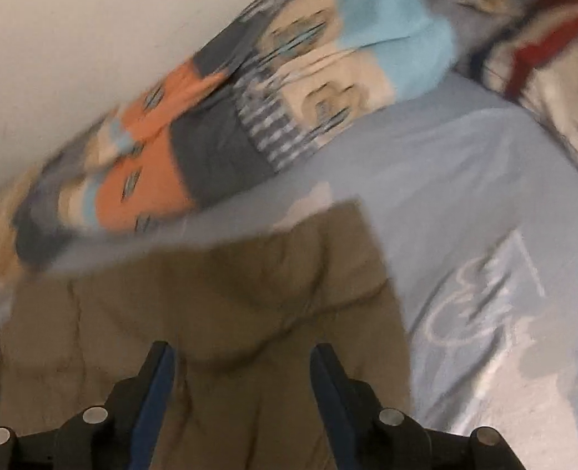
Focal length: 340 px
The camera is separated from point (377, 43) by 37 cm.
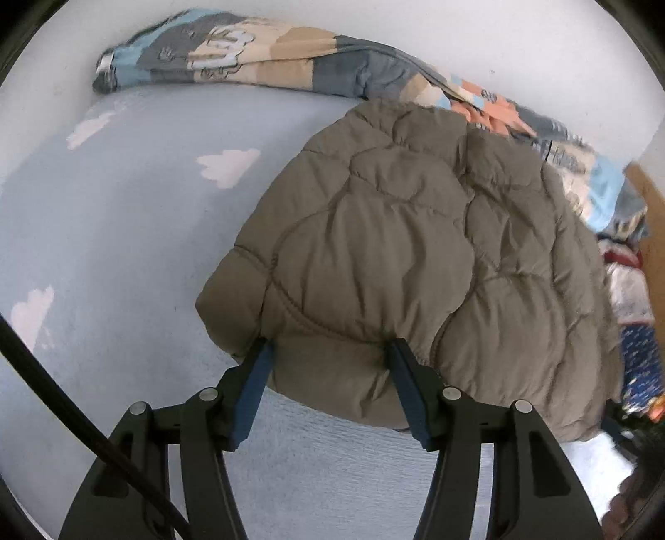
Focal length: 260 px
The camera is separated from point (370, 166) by 17 cm.
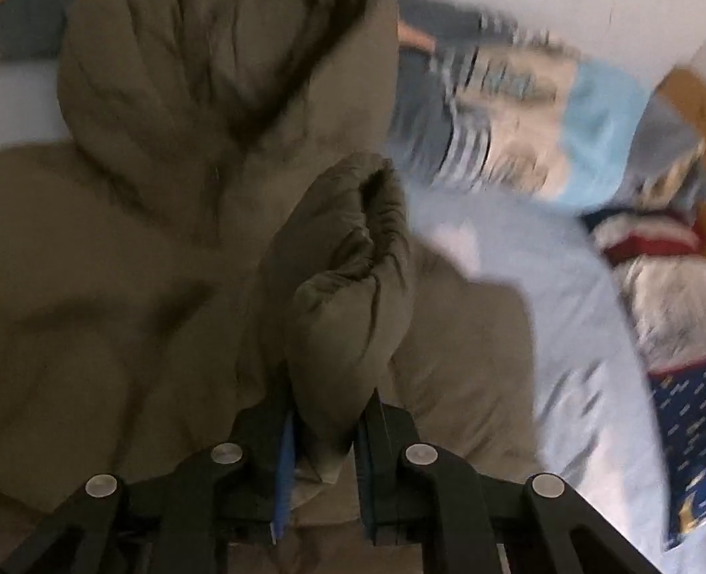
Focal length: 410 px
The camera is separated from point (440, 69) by 49 cm.
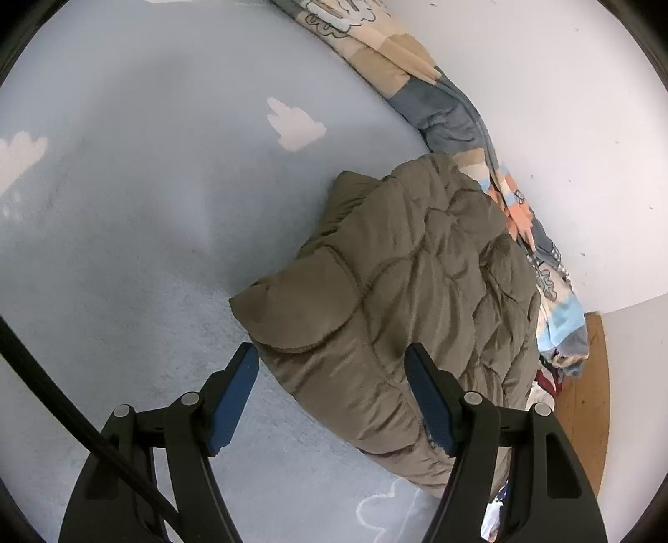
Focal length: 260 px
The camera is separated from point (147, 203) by 13 cm.
